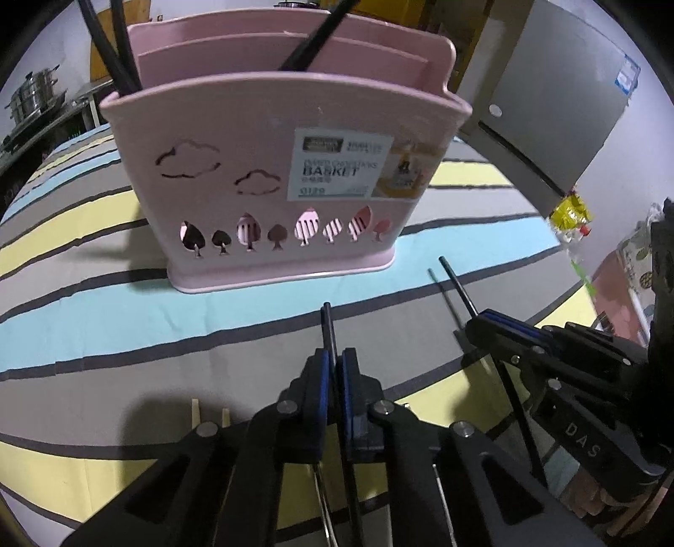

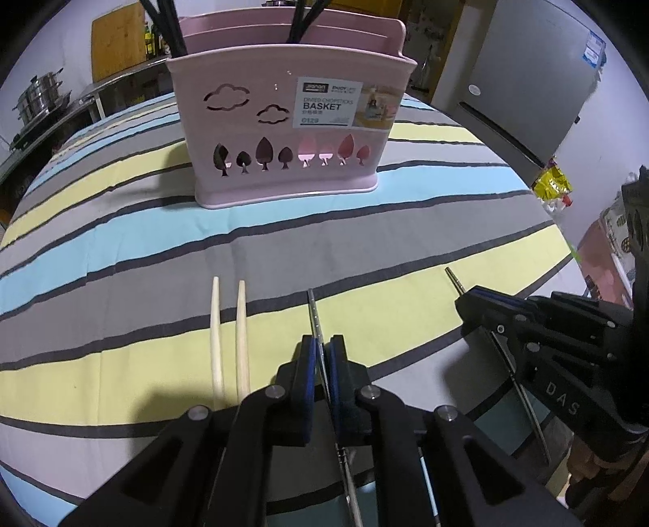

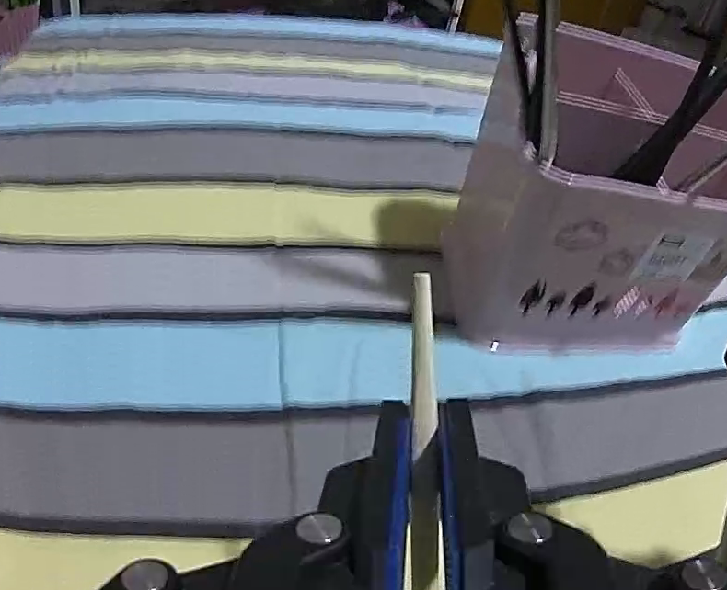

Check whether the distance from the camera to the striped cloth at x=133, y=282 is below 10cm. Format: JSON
{"estimate": false}
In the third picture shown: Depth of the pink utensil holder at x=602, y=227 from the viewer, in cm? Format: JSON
{"estimate_cm": 23.0}
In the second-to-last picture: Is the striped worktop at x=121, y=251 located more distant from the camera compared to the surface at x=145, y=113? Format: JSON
{"estimate": false}
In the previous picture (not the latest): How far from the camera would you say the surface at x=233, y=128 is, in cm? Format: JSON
{"estimate_cm": 12.0}
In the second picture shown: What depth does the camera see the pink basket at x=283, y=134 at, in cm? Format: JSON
{"estimate_cm": 13.3}
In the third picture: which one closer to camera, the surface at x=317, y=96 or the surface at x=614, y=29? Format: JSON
{"estimate": "surface at x=317, y=96"}
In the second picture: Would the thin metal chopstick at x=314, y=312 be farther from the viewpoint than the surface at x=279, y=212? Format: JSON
{"estimate": false}
